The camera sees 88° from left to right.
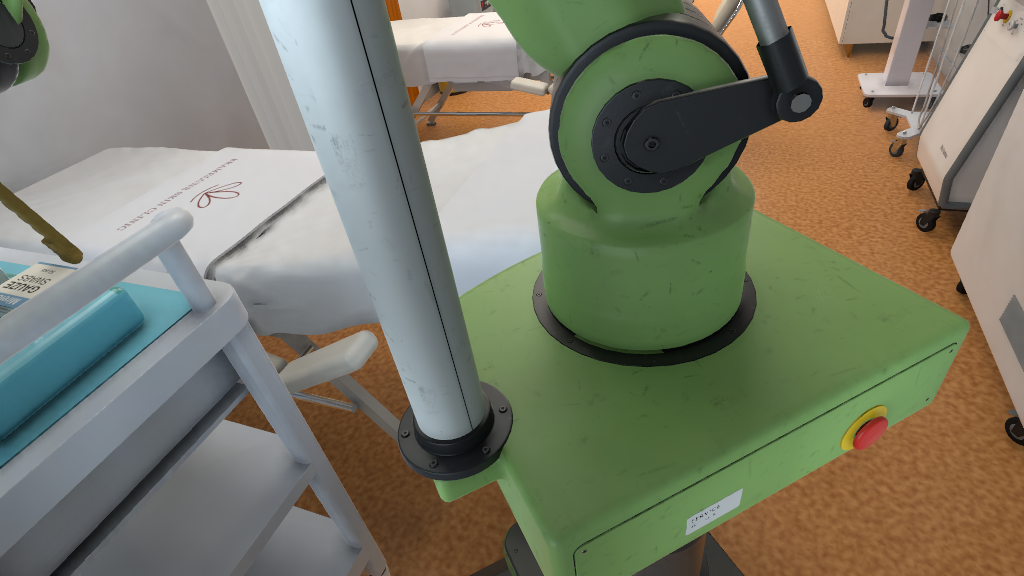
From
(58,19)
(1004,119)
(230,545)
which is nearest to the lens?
(230,545)

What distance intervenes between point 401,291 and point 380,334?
5.855 ft

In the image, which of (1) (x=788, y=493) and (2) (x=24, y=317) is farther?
(1) (x=788, y=493)

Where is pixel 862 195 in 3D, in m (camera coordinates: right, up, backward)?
(1.538, 0.406, -2.340)

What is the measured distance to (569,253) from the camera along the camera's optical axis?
41.3 cm

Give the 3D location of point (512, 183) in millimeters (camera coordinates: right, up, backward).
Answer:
(1, 191, -975)

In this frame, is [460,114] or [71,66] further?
[460,114]

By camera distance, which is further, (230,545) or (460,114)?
(460,114)

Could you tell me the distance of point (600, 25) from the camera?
12.80 inches

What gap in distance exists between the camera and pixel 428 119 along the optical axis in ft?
12.063

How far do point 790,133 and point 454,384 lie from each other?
10.245 ft

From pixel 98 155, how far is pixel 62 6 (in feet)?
1.737

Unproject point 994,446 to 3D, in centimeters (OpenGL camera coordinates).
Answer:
(123.3, -40.5, -136.3)

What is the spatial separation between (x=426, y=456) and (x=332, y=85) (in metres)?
0.261

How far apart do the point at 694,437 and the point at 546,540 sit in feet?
0.408

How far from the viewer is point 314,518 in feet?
3.846

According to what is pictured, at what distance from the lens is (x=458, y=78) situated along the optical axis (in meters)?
2.777

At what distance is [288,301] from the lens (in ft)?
3.666

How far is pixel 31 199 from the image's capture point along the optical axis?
1658 mm

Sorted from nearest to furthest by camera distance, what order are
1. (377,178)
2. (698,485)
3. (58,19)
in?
(377,178)
(698,485)
(58,19)

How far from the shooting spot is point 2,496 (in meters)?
0.500

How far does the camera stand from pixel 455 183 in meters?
1.117

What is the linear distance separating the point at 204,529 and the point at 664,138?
0.913m
